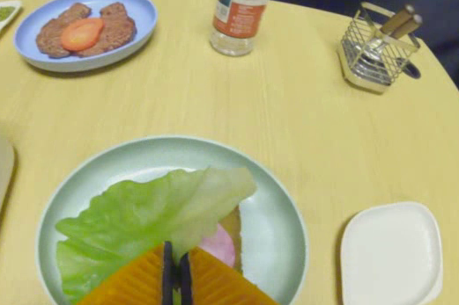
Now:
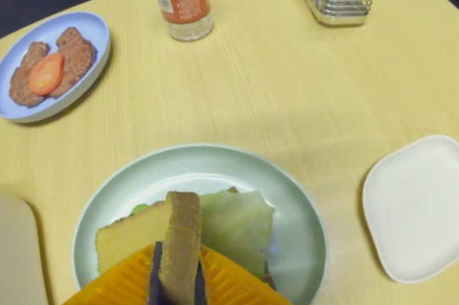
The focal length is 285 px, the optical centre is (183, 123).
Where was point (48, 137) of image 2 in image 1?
[58, 90]
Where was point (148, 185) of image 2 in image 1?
[148, 167]
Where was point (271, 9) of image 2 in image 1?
[308, 53]
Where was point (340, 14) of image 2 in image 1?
[366, 77]
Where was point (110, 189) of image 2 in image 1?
[110, 157]
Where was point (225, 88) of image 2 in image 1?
[247, 105]
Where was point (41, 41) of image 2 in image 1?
[86, 5]
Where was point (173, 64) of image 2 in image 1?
[206, 69]
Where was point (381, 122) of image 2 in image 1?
[372, 176]
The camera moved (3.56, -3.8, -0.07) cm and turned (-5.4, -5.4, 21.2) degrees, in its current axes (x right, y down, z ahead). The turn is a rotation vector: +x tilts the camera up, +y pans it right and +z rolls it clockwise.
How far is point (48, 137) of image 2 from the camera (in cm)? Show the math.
Same point in image 1: (58, 90)
Lens distortion: too large to triangulate
Estimated depth ≈ 31.5 cm
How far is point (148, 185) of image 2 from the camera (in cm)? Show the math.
Same point in image 1: (148, 167)
Lens distortion: too large to triangulate
Estimated depth ≈ 24.3 cm
